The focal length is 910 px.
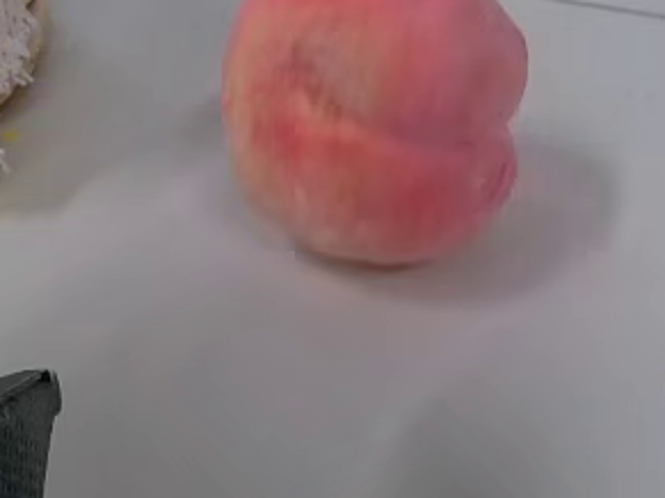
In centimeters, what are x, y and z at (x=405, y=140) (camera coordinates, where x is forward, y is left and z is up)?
(17.5, -1.4, 2.0)

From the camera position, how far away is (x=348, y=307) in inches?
7.65

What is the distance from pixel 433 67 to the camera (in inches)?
6.81

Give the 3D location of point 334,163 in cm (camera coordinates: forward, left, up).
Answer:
(17.6, 0.0, 1.6)

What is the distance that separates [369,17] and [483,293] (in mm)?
62

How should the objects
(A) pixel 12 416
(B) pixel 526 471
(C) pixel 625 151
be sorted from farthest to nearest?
(C) pixel 625 151, (B) pixel 526 471, (A) pixel 12 416

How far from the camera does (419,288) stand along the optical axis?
198mm

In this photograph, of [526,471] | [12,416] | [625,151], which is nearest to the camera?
[12,416]

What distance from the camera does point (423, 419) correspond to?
6.60 inches

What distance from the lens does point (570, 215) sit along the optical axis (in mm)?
216

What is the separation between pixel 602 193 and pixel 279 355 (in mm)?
92

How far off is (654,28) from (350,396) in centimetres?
17.8

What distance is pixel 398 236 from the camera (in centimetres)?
18.3

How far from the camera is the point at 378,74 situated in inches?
6.77

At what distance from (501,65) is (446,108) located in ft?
0.054

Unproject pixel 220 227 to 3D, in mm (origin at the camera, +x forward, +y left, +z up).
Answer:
(218, 27, 5)

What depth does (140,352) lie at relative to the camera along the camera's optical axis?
18.5cm

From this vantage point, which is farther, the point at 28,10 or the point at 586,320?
the point at 28,10

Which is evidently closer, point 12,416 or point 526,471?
point 12,416

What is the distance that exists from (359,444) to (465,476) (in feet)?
0.065

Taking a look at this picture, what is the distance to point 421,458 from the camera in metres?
0.160
